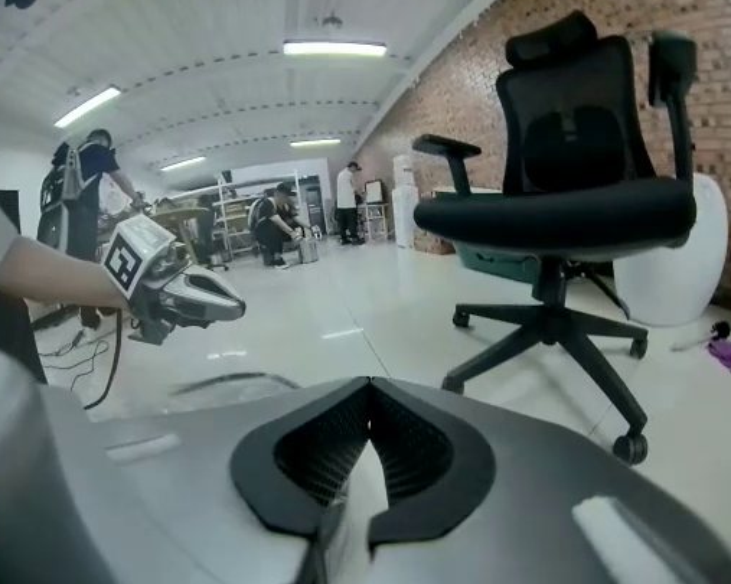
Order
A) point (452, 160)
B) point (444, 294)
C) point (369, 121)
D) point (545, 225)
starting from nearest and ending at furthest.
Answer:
point (545, 225)
point (452, 160)
point (444, 294)
point (369, 121)

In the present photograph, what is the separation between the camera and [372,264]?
2.18 m

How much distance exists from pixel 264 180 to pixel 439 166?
450.2 centimetres

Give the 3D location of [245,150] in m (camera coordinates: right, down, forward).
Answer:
(-3.168, -3.639, 4.656)

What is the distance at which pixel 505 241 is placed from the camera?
286 millimetres

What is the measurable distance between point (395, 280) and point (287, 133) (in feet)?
17.14

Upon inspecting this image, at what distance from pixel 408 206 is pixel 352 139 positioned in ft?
12.79

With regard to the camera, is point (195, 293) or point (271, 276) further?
point (271, 276)

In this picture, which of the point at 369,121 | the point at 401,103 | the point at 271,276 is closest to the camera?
the point at 271,276

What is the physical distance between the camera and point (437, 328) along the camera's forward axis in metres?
0.82

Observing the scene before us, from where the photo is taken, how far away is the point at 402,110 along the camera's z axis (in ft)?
9.21

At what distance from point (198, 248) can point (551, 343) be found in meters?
3.67

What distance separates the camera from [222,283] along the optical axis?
0.928ft

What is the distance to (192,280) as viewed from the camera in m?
0.26

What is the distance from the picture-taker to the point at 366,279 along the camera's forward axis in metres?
1.66

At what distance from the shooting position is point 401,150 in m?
3.19

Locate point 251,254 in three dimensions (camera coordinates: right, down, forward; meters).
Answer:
(-2.794, -0.891, 4.971)

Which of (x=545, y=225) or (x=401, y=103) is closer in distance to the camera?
(x=545, y=225)

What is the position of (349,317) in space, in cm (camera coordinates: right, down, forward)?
(-7.4, 12.2, 101.7)

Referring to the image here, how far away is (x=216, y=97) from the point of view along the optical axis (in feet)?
7.95

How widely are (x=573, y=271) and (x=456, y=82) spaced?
2.60 metres

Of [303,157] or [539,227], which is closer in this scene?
[539,227]

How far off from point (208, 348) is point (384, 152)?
14.233 ft
